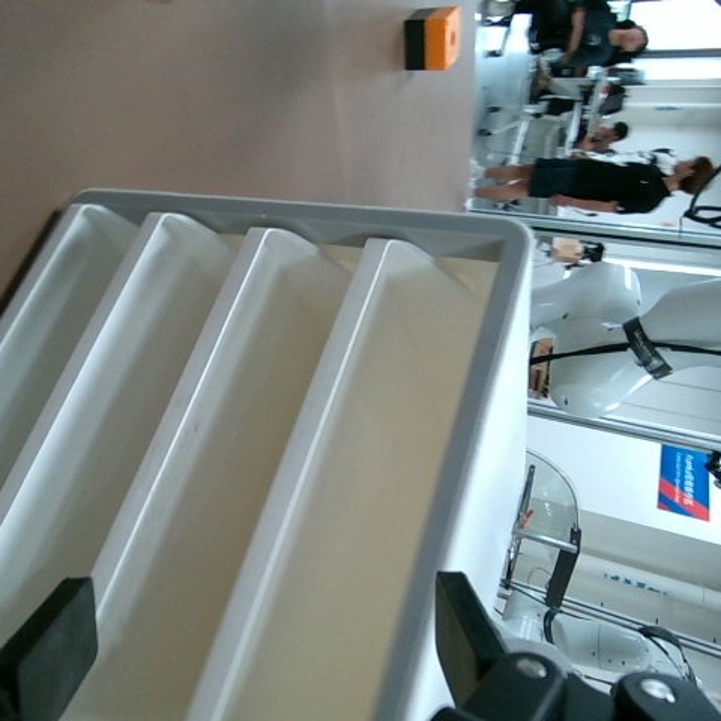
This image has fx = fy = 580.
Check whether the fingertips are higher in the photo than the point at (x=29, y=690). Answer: Yes.
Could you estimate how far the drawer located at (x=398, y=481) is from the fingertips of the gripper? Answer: ~106mm.
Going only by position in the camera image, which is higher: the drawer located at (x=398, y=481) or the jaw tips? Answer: The drawer located at (x=398, y=481).
